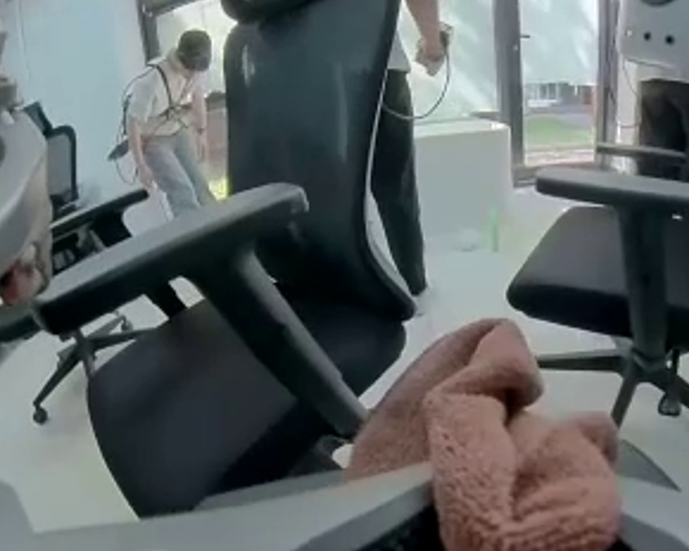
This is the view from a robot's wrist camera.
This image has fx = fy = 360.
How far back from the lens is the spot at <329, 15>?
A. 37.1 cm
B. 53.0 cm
B. 53.0 cm

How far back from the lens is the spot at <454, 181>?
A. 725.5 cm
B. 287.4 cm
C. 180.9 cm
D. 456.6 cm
C. 180.9 cm

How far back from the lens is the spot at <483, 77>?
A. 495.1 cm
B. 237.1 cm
B. 237.1 cm

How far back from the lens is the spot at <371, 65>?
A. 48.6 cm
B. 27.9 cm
A. 48.6 cm

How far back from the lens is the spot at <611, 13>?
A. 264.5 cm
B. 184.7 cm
B. 184.7 cm

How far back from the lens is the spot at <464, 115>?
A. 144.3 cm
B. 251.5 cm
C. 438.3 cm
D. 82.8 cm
B. 251.5 cm

